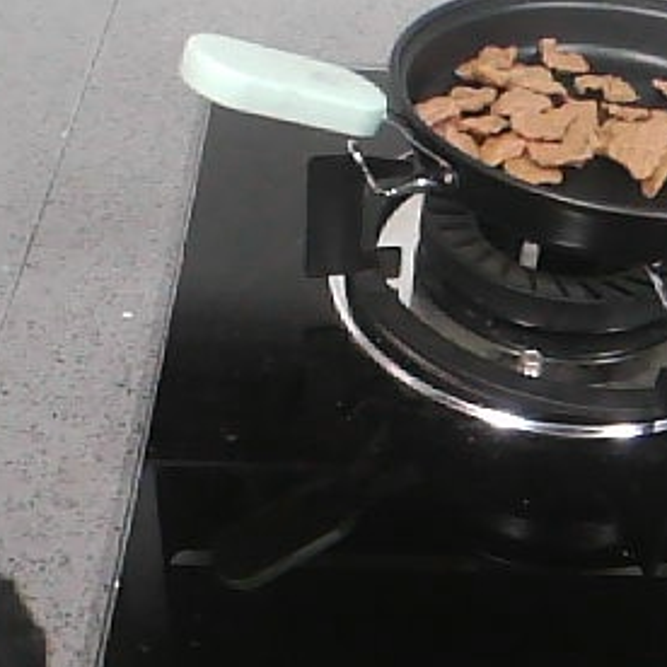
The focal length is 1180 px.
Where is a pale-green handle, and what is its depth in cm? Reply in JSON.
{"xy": [252, 78], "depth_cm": 33.5}
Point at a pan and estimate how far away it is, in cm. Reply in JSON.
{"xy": [639, 37], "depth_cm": 47.7}
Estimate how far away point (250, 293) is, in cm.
45.7
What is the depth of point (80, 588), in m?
0.353
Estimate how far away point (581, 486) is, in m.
0.393
